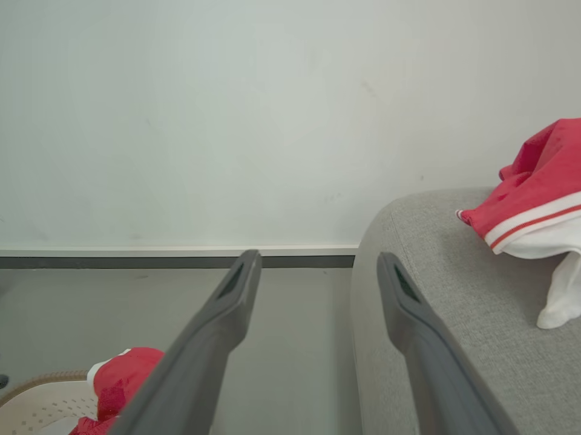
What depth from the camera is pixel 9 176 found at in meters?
0.701

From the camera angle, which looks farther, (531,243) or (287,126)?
(287,126)

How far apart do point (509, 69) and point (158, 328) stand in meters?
0.843

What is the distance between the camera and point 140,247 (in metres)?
0.770

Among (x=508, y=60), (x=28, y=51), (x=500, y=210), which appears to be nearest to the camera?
(x=500, y=210)

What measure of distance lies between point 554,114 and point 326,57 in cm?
44.3

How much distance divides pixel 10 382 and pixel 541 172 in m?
0.861

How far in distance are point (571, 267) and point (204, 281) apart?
2.347ft

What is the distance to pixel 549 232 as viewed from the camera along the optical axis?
17.1 centimetres

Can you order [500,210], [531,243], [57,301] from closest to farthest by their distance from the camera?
1. [531,243]
2. [500,210]
3. [57,301]

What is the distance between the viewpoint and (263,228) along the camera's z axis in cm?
71.2

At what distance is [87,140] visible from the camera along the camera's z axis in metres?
0.641

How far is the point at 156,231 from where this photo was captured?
74.4cm

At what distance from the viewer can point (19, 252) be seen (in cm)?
79.9

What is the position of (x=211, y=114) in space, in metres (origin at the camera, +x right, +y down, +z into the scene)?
(-0.148, -0.194, 0.591)

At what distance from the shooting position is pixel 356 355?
379 mm

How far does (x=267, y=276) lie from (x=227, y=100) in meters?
0.405

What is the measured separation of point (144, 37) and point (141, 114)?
132mm

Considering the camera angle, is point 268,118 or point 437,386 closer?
point 437,386

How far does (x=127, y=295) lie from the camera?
2.382ft

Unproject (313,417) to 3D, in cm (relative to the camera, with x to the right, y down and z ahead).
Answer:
(3.6, 32.6, 45.3)

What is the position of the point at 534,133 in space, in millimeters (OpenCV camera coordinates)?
(476, -169, 536)

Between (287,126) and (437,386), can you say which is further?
(287,126)
